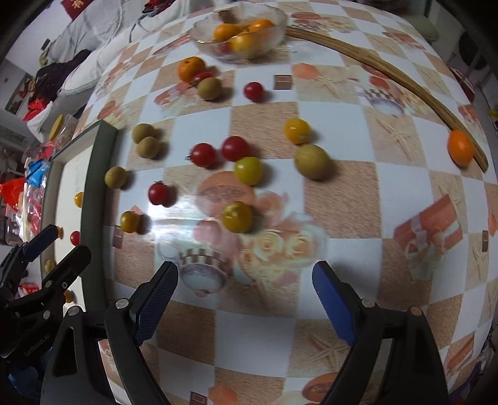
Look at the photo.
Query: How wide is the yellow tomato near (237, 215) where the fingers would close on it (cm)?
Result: My estimate is 2.1 cm.
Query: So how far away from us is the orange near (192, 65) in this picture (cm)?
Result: Somewhere near 16.6 cm.
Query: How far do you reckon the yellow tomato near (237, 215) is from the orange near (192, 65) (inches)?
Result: 7.2 in or so.
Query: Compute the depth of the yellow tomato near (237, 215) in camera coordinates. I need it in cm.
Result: The yellow tomato near (237, 215) sits about 13.1 cm away.
